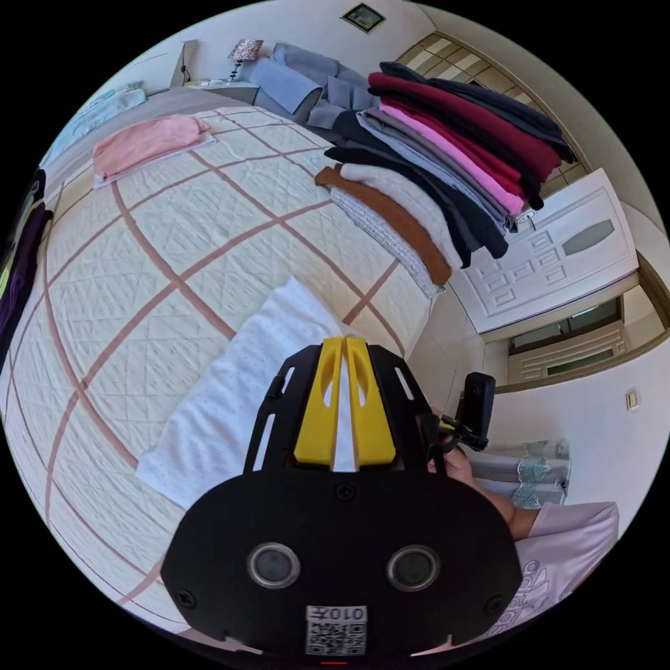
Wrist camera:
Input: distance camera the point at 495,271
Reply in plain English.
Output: About 1.390 m.
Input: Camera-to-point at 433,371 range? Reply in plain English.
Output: The depth is 1.356 m.
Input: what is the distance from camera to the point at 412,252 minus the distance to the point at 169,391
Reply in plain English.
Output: The point at 412,252 sits 0.204 m further back.
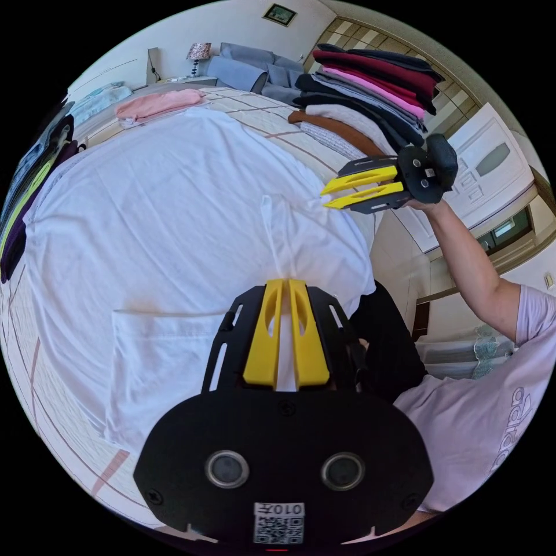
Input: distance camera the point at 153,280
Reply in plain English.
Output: About 0.134 m.
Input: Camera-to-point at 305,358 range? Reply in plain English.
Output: The depth is 0.069 m.
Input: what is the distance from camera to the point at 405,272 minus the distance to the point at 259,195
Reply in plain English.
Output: The point at 405,272 sits 1.156 m further back.
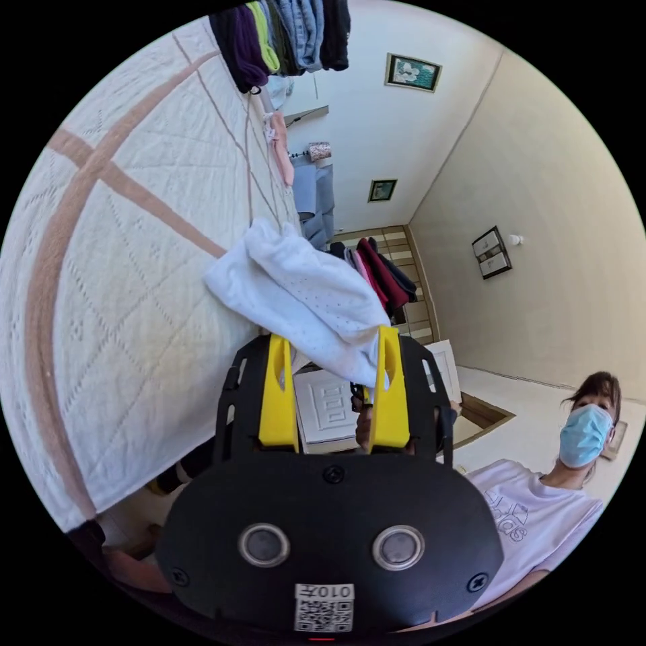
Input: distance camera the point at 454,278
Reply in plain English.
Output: About 2.692 m.
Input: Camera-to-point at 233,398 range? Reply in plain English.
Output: The depth is 0.077 m.
